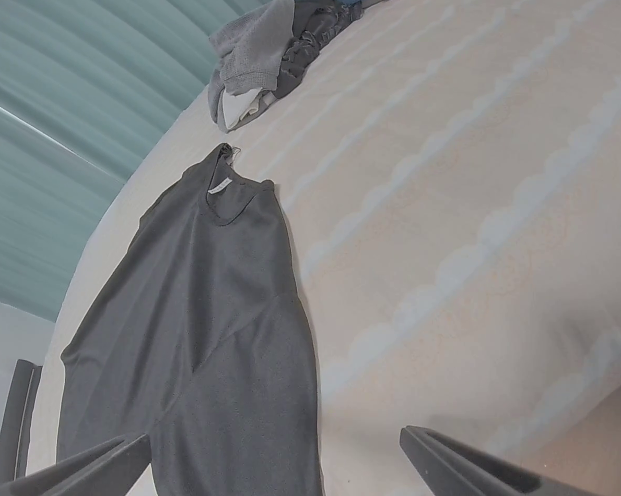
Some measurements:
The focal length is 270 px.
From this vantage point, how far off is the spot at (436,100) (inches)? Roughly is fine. Roughly 8 inches from the viewpoint.
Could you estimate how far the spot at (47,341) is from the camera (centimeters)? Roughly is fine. Around 162 centimeters.
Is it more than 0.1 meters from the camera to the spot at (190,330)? Yep
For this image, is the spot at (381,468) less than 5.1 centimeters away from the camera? Nope
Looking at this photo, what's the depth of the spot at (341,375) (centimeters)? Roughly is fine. Looks like 13 centimeters.
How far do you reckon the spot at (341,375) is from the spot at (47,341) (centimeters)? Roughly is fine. They're about 287 centimeters apart.
